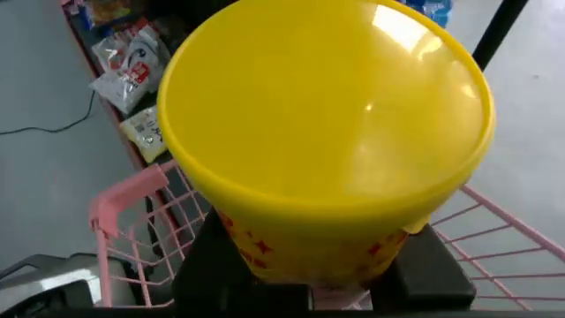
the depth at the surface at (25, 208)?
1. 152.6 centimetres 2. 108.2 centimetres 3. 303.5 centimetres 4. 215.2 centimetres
2. 108.2 centimetres
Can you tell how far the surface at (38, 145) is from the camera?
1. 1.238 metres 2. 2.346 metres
1. 1.238 metres
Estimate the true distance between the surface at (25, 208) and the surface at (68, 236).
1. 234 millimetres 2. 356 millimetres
1. 234 millimetres
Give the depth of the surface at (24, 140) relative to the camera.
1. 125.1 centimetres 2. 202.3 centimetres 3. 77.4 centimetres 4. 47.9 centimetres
1. 125.1 centimetres
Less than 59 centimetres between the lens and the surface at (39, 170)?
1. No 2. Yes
1. No
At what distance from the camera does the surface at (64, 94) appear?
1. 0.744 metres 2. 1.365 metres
2. 1.365 metres
